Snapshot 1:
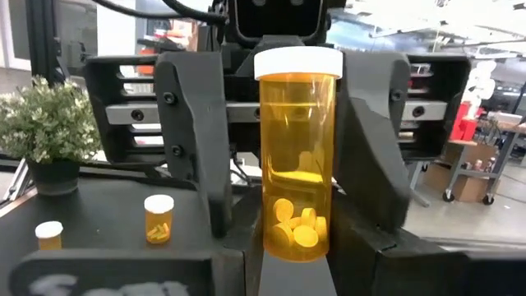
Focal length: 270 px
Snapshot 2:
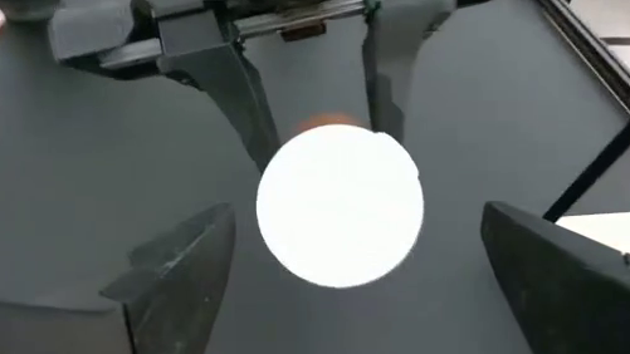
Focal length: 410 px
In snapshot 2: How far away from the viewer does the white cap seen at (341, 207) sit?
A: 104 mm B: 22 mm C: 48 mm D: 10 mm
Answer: A
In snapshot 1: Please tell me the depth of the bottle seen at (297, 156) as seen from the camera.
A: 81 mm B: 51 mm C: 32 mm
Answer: A
